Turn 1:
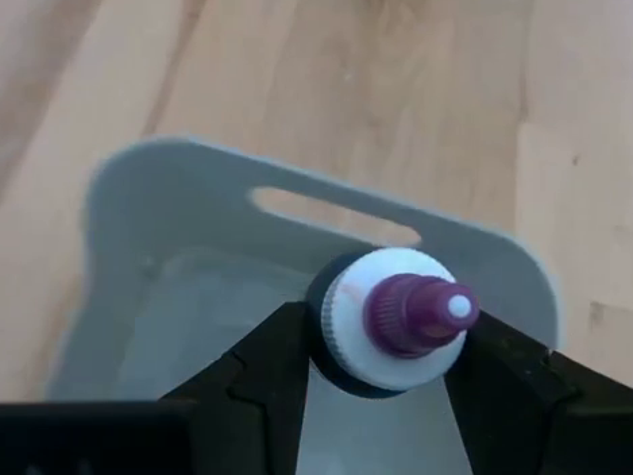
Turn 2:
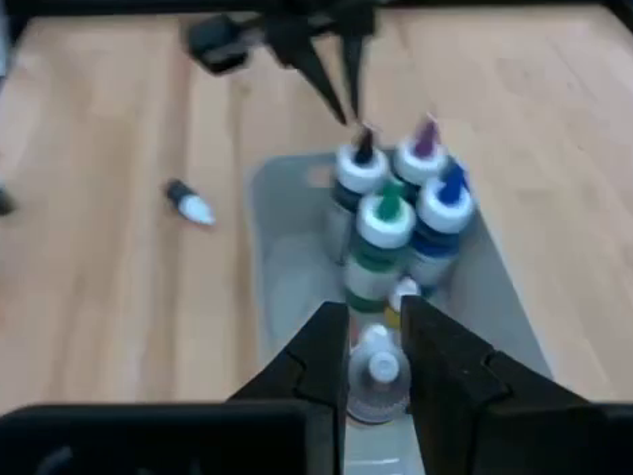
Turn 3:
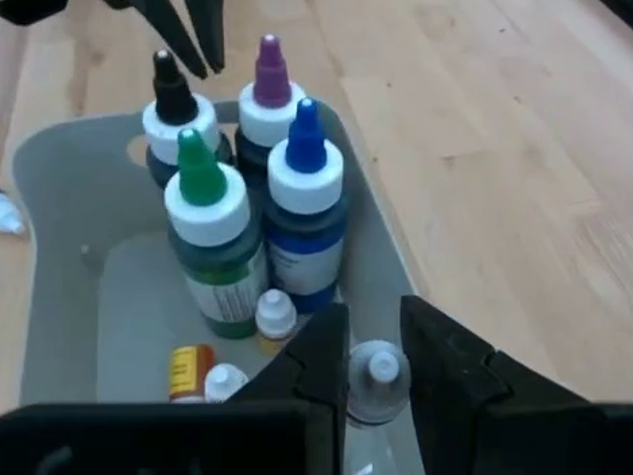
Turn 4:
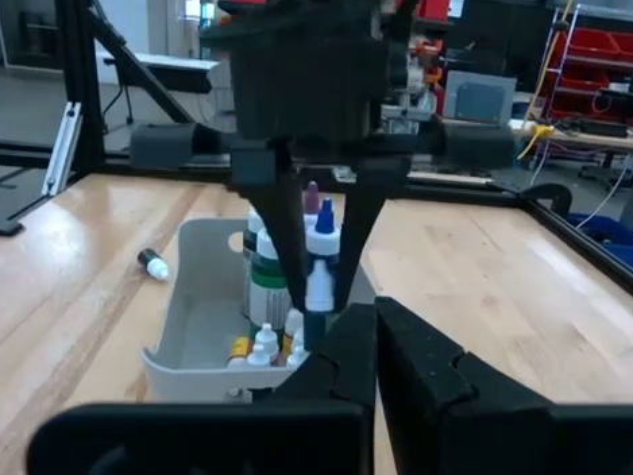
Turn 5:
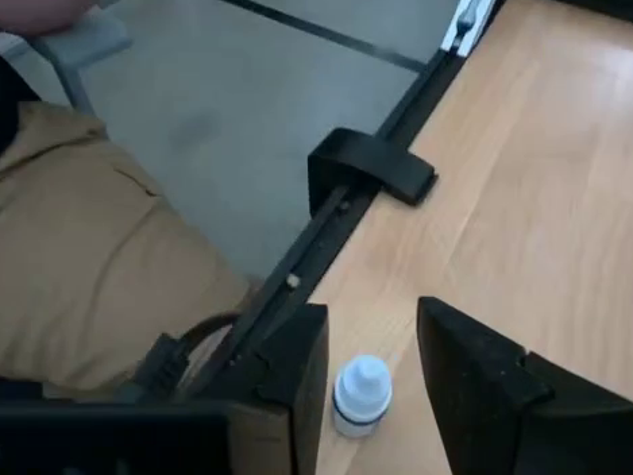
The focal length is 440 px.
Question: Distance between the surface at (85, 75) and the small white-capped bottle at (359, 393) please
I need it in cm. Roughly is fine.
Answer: 154 cm

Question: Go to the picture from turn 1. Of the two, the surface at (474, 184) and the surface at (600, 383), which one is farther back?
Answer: the surface at (474, 184)

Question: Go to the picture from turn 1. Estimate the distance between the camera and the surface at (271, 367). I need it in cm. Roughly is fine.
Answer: 7 cm

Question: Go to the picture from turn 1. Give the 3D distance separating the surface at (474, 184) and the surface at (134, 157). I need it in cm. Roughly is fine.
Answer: 17 cm

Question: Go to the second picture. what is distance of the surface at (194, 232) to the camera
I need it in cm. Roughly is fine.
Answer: 34 cm

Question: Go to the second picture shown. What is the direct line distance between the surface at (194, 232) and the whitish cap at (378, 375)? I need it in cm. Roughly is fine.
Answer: 28 cm

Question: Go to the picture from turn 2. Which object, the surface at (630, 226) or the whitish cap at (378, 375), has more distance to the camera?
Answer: the surface at (630, 226)

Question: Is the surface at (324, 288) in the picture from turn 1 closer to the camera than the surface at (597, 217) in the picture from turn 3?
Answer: yes

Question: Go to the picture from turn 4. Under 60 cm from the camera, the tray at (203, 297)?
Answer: yes

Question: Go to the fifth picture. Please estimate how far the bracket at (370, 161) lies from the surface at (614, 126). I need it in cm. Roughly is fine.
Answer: 15 cm

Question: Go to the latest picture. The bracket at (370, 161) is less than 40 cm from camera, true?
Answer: yes

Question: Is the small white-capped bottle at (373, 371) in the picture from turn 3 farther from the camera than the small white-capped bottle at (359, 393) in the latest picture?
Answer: no

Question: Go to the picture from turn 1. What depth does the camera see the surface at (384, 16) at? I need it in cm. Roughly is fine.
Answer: 25 cm

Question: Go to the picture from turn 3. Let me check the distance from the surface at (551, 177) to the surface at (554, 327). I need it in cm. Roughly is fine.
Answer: 11 cm

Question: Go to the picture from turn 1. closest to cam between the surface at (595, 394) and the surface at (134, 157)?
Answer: the surface at (595, 394)

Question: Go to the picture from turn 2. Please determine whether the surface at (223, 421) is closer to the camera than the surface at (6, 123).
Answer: yes

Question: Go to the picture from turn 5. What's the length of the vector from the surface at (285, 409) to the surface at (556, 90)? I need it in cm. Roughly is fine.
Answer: 27 cm

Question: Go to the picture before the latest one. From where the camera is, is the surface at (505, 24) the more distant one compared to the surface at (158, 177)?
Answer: yes

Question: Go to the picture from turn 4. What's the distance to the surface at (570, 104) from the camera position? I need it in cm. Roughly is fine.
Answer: 353 cm

